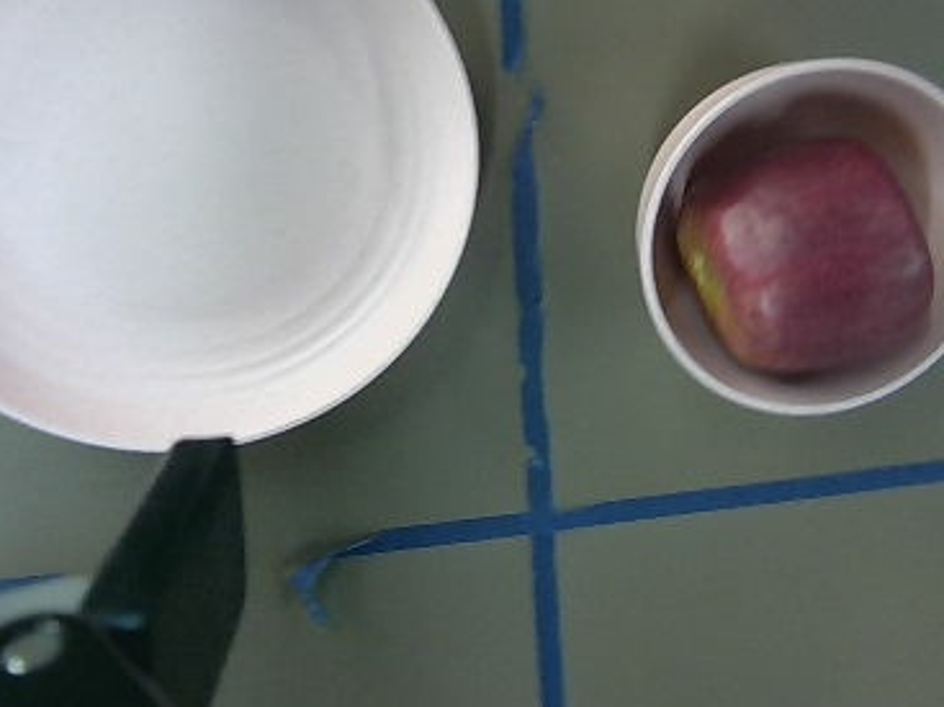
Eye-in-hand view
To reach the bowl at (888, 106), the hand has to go right.
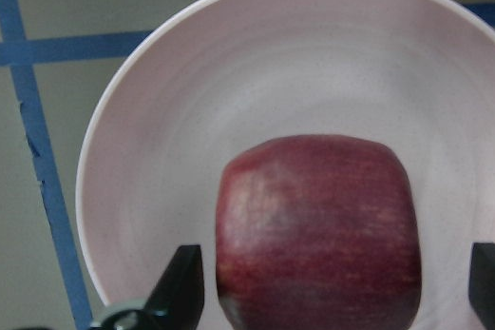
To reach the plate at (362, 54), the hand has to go right.
